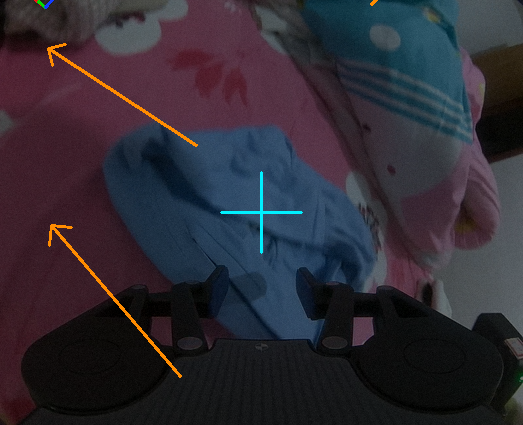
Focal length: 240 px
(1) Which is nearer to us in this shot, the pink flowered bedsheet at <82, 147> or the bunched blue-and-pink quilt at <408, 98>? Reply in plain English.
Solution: It looks like the pink flowered bedsheet is nearer.
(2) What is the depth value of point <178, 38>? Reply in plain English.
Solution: Around 22.8cm.
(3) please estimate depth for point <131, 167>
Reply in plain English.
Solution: It's about 15.0cm away.
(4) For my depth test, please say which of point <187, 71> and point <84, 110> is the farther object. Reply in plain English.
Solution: That's point <187, 71>.
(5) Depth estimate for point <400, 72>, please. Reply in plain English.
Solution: 28.3cm.
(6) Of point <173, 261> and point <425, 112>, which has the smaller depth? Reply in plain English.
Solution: Point <173, 261> is nearer the lens.
